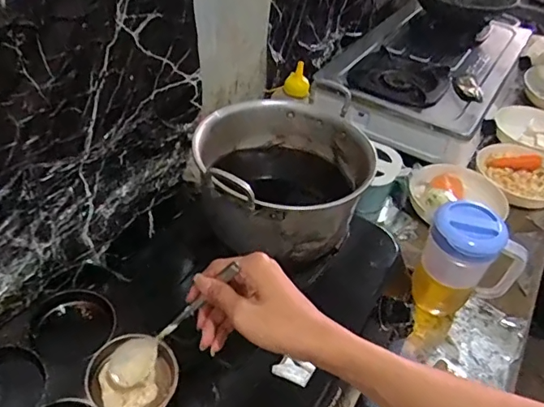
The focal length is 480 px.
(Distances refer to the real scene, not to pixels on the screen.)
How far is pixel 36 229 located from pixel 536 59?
4.469 ft

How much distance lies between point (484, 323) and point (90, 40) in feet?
2.286

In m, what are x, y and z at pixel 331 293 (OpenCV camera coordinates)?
(0.095, 0.143, 0.766)

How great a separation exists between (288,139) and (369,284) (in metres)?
0.261

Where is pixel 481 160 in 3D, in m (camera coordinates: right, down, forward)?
(0.458, -0.093, 1.055)

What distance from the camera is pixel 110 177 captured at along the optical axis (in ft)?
2.107

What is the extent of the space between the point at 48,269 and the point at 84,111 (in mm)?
201

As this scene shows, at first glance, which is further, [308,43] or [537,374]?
[537,374]

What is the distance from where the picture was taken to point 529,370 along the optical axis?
159.1cm

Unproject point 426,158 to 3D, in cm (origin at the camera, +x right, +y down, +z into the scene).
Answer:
(32.4, -9.4, 100.8)

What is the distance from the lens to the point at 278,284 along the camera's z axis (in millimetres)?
404

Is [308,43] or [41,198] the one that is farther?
[308,43]

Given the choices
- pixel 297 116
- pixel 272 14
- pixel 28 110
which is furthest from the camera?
pixel 272 14

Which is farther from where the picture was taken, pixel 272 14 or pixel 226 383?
pixel 272 14

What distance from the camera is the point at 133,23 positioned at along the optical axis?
1.886ft

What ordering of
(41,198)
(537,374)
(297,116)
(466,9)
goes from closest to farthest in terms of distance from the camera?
(41,198) → (297,116) → (466,9) → (537,374)

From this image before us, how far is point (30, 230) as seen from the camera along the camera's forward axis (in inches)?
22.18

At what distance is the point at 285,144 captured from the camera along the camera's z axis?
73.5 cm

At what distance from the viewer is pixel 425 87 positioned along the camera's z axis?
1094 mm

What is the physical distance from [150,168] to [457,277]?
1.557 feet

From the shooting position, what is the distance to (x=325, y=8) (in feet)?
3.429

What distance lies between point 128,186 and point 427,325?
1.662 ft

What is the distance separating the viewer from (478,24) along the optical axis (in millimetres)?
1213
